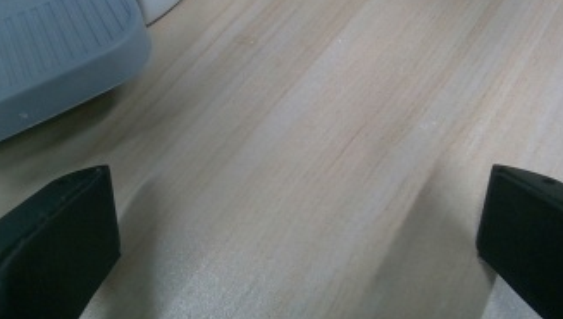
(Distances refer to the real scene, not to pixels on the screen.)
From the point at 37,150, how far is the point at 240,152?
0.061 metres

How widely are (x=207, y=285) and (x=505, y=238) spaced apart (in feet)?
0.224

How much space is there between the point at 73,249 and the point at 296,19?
10.5 cm

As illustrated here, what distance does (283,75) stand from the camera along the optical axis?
0.123 metres

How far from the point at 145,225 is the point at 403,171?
7.4 centimetres

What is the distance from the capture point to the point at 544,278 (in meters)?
0.073

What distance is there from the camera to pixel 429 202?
0.349ft

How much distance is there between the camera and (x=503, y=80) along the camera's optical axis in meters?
0.127

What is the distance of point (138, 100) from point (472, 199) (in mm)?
104

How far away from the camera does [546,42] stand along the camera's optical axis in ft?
0.445

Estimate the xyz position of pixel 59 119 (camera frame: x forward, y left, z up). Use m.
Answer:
(0.112, 0.069, 0.012)

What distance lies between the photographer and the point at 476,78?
127 mm

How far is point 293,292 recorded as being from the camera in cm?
9.4

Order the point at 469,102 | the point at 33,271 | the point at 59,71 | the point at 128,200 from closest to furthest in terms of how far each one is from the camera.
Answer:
the point at 33,271 → the point at 59,71 → the point at 128,200 → the point at 469,102

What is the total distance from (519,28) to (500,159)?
0.057 meters

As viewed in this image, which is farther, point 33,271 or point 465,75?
point 465,75

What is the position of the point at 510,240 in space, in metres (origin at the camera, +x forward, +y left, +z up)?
(0.080, -0.047, -0.017)

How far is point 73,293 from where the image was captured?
6.5 centimetres

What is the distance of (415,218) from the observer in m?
0.104

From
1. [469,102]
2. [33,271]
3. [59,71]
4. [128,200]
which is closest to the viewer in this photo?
[33,271]

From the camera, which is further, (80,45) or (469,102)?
(469,102)

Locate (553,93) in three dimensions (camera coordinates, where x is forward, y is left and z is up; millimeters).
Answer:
(126, -88, 21)
